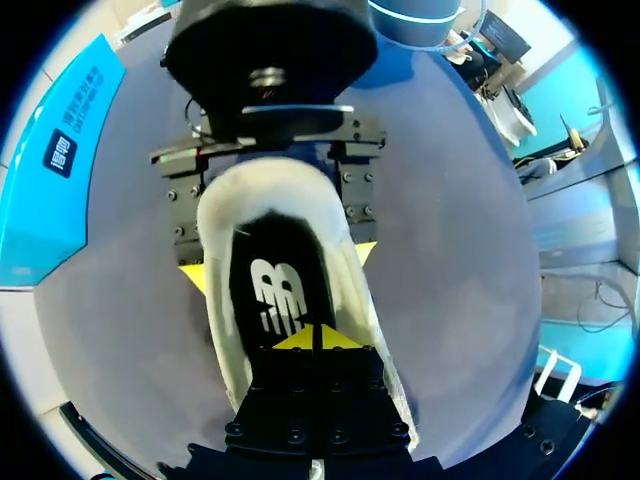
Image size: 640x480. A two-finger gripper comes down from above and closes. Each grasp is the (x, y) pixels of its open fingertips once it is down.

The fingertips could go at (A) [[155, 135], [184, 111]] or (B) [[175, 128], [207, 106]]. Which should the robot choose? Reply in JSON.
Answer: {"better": "B", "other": "slips"}

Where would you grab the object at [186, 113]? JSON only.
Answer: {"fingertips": [[177, 125], [204, 106]]}

